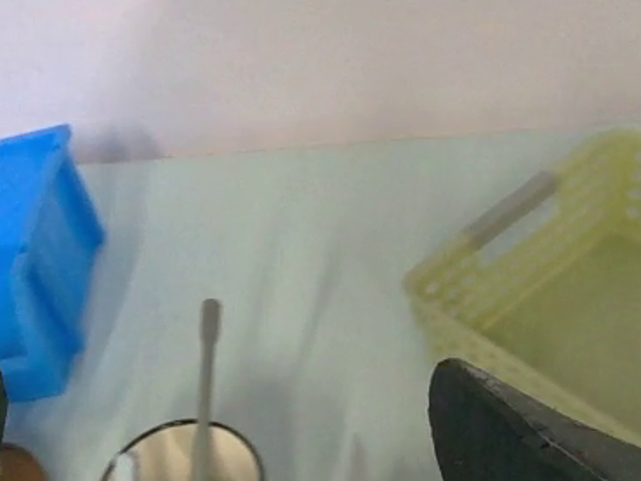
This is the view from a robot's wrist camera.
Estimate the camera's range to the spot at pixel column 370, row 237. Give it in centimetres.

Approximately 62.5 cm.

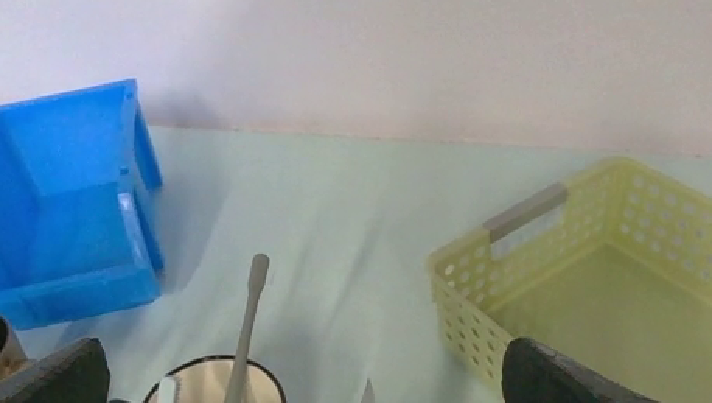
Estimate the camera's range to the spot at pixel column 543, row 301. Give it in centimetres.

Approximately 54.1 cm.

